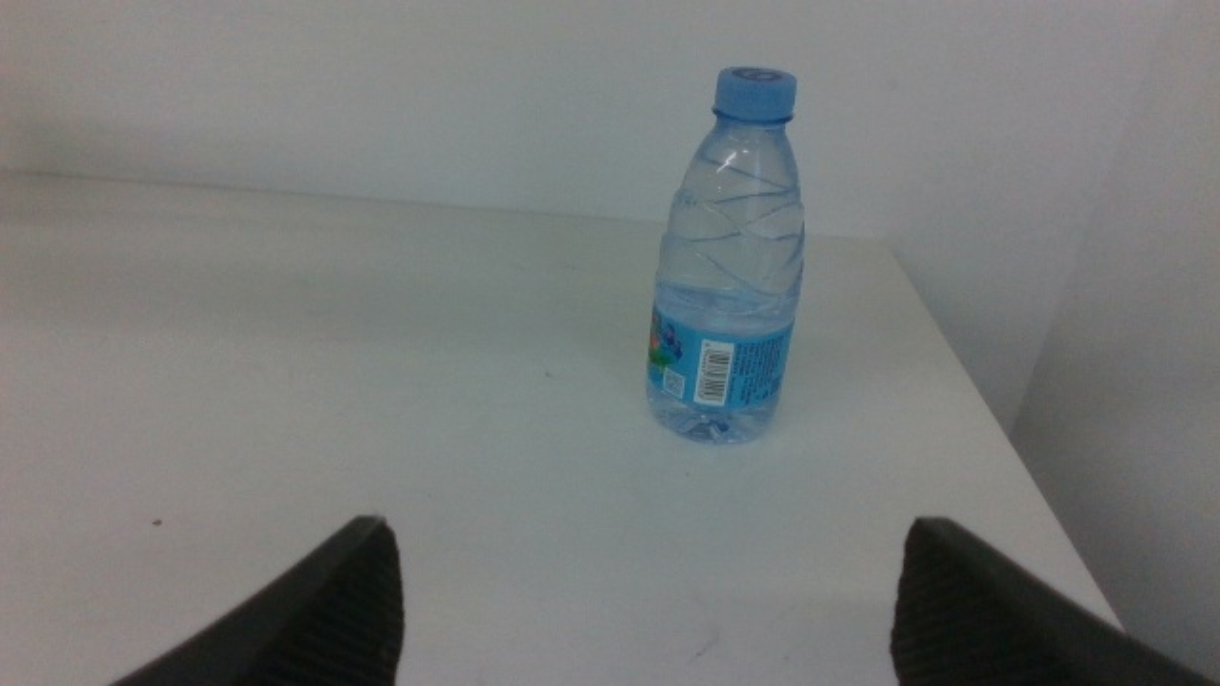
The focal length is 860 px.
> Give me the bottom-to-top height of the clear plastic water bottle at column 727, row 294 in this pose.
It stands 16.5 cm high.
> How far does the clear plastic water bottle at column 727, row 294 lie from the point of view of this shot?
Roughly 37.6 cm from the viewpoint.
